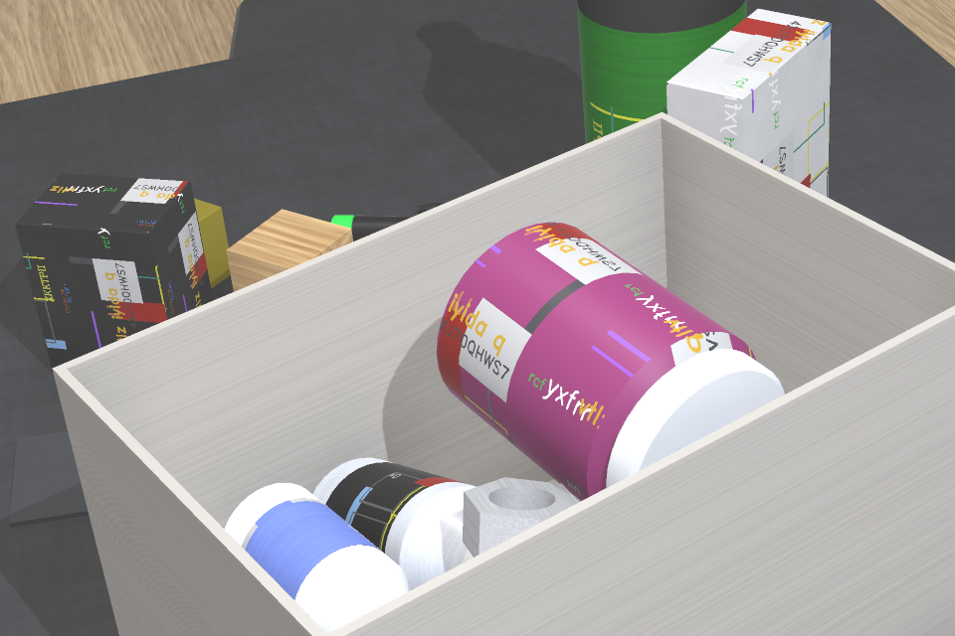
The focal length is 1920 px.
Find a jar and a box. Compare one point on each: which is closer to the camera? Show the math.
Jar: at (590, 359), depth ≈ 69.7 cm
Box: at (110, 259), depth ≈ 97.9 cm
Comparison: 69.7 < 97.9
Closer: jar
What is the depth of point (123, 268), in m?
0.980
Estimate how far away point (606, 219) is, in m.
0.864
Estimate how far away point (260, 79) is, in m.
1.319
